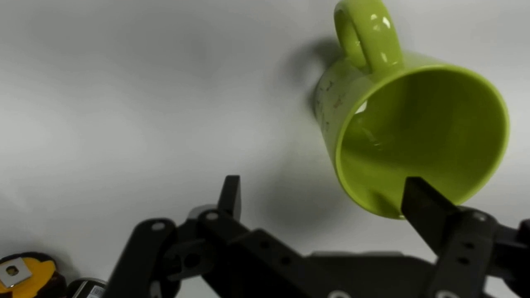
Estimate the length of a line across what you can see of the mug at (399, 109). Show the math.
Physical span: about 7.1 cm
Opposite edges: (342, 186), (437, 59)
Apparent span = sqrt((437 - 342)^2 + (186 - 59)^2) = 159 px
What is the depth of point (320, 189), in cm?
27.0
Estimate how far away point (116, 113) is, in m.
0.245
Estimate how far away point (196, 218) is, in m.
0.114
